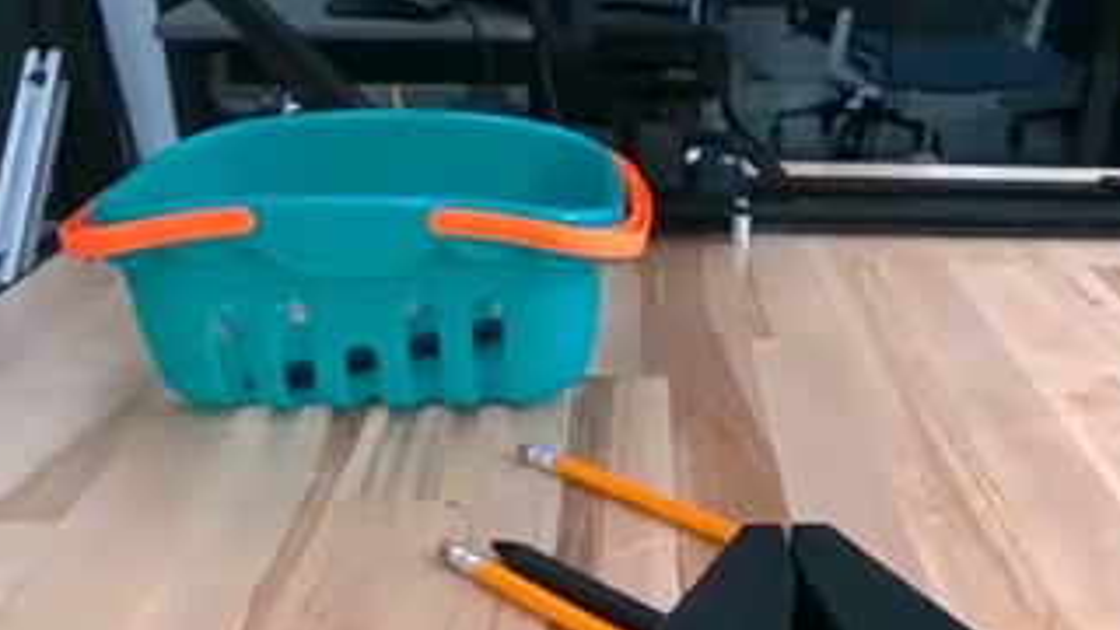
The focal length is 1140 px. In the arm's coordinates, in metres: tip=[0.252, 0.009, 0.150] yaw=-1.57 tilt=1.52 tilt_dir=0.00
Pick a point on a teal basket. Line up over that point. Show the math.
Teal basket: at (355, 250)
Where the gripper would land: below the picture
Gap right in the picture ≈ -0.140 m
Gap up in the picture ≈ 0.335 m
Picture right, in the arm's axes = (cos(yaw), sin(yaw)) = (cos(-1.57), sin(-1.57)) = (0.001, -1.000)
Picture up, in the arm's axes = (-sin(yaw), cos(yaw)) = (1.000, 0.001)
Move = gap right × picture right + gap up × picture up = -0.140 × (0.001, -1.000) + 0.335 × (1.000, 0.001) = (0.335, 0.140) m
New position = tip + move = (0.252, 0.009) + (0.335, 0.140) = (0.587, 0.149) m
Length of the move = √(0.335² + 0.140²) = 0.363 m
Lined up before the move (within 0.02 m)? 0.363 ≥ 0.02, so no
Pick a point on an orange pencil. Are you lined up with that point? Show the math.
Orange pencil: at (470, 565)
Where the gripper would land: below the picture
Gap right in the picture ≈ -0.081 m
Gap up in the picture ≈ 0.244 m
Picture right, in the arm's axes = (cos(yaw), sin(yaw)) = (cos(-1.57), sin(-1.57)) = (0.001, -1.000)
Picture up, in the arm's axes = (-sin(yaw), cos(yaw)) = (1.000, 0.001)
Move = gap right × picture right + gap up × picture up = -0.081 × (0.001, -1.000) + 0.244 × (1.000, 0.001) = (0.244, 0.081) m
New position = tip + move = (0.252, 0.009) + (0.244, 0.081) = (0.496, 0.090) m
Length of the move = √(0.244² + 0.081²) = 0.257 m
Lined up (within 0.02 m)? 0.257 ≥ 0.02, so no
